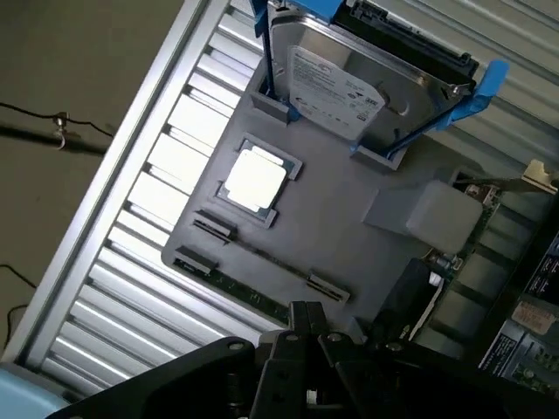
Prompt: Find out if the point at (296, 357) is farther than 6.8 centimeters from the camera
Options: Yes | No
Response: Yes

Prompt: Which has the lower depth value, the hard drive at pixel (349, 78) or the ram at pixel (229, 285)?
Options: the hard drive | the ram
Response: the hard drive

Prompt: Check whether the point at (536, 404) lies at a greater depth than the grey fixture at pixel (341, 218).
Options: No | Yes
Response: No

